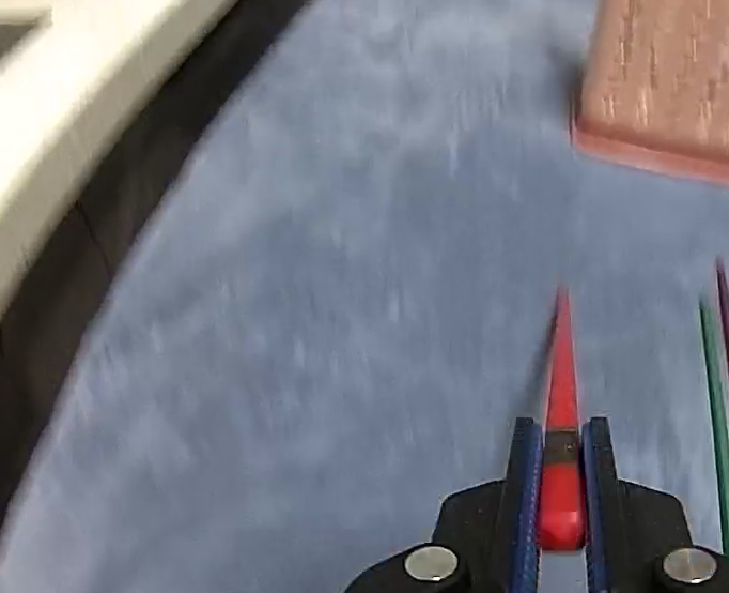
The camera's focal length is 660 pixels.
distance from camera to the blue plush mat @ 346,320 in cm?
32.0 cm
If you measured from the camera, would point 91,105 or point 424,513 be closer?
Point 424,513
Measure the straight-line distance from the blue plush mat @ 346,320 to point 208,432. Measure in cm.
8.6 cm
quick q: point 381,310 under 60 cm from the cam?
Yes
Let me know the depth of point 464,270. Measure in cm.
33.2 cm
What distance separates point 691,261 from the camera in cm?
32.4 cm
